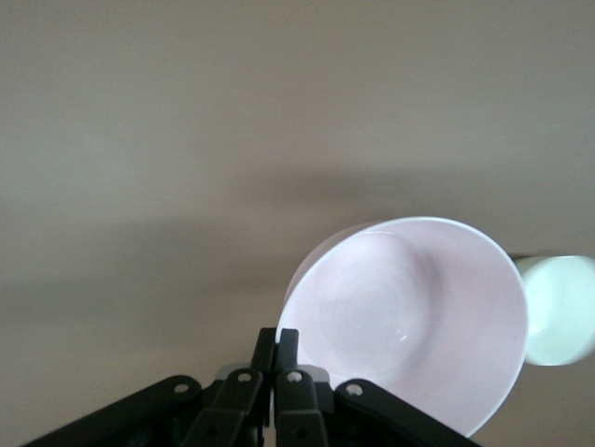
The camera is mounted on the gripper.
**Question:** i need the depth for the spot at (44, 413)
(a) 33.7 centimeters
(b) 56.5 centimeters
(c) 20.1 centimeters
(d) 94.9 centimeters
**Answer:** a

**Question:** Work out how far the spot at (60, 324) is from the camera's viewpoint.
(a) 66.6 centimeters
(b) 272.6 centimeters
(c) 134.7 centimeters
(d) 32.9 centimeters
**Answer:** d

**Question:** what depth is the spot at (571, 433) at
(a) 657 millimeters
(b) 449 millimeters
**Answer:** b

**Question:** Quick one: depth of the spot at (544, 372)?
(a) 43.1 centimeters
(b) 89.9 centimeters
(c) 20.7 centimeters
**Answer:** a

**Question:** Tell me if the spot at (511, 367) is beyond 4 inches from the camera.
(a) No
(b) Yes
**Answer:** b

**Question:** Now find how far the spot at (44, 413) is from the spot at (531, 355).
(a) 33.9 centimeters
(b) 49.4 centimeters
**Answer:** b

